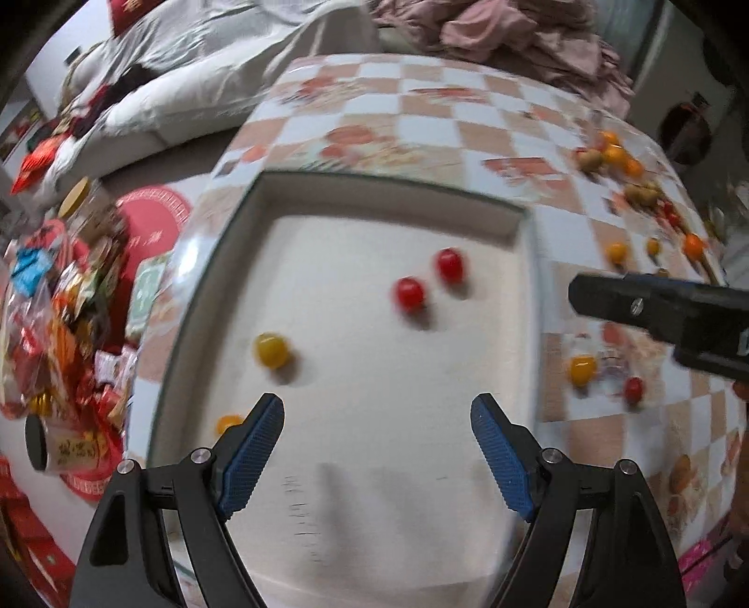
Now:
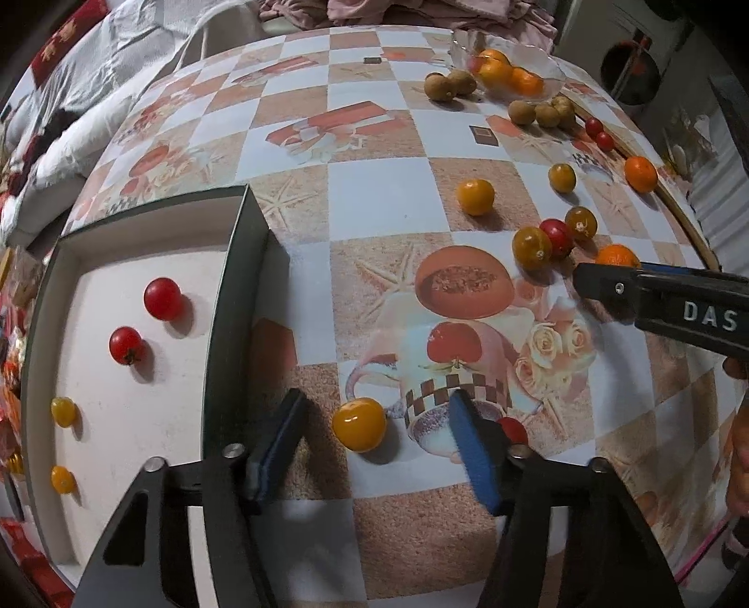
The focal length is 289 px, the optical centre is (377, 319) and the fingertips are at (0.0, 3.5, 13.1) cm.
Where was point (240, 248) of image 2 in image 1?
[532, 252]
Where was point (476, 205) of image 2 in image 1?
[617, 258]
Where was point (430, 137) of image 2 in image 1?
[586, 202]
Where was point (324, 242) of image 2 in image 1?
[548, 260]
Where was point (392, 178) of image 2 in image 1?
[574, 227]
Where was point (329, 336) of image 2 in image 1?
[558, 317]
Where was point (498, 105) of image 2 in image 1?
[615, 182]
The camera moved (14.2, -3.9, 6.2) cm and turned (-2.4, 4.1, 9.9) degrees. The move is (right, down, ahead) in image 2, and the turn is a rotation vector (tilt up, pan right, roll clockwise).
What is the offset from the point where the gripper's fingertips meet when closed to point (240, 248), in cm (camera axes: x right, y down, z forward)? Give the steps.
Same point in image 1: (532, 252)
Lens distortion: too large to triangulate
Depth by eye ≈ 11.5 cm
Right of the camera ≈ -6.1 cm
Down from the camera ≈ -3.1 cm
From the fingertips = (right, down, depth) − fingertips = (-6.1, -3.1, 11.5) − (0.0, 3.5, 13.1) = (-6.1, -6.6, -1.6) cm
Would the fingertips close on that exact spot? no
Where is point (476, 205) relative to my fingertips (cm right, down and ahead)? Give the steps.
Same point in image 1: (617, 258)
Lens distortion: too large to triangulate
Depth by eye ≈ 14.2 cm
Right of the camera ≈ 5.4 cm
Down from the camera ≈ -6.2 cm
From the fingertips = (right, down, depth) − fingertips = (5.4, -6.2, 14.2) − (0.0, 3.5, 13.1) = (5.4, -9.7, 1.1) cm
Would the fingertips close on that exact spot? no
